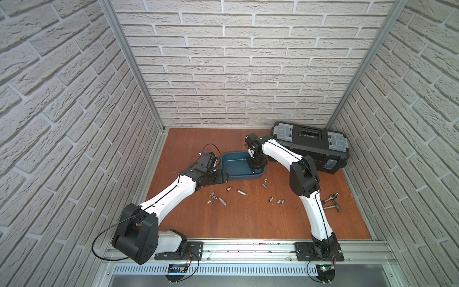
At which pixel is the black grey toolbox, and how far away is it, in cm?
(324, 145), 91.2 cm
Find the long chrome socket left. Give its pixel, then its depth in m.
(221, 200), 0.892 m
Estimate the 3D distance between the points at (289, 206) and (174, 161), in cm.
71.1
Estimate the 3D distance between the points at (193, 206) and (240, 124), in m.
0.639
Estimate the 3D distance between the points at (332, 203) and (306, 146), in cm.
32.4
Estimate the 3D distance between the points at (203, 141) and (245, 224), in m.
0.580
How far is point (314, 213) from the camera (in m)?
0.633
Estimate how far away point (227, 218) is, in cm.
84.8
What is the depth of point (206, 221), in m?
0.842
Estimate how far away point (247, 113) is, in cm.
117.7
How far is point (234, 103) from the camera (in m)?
1.114
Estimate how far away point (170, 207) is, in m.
0.498
